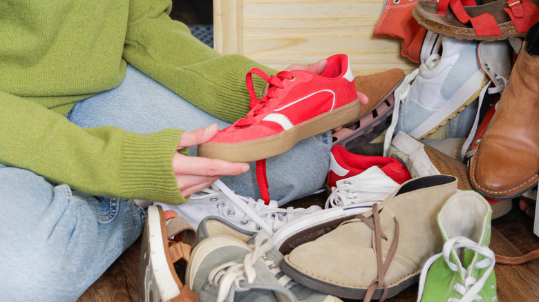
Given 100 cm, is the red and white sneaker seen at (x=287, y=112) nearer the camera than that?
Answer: yes
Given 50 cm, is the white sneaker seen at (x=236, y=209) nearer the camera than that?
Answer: no
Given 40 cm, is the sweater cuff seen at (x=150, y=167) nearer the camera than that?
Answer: no
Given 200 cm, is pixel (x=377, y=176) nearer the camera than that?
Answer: yes
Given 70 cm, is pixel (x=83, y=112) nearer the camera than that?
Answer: no
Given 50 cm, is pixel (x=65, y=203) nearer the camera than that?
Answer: no
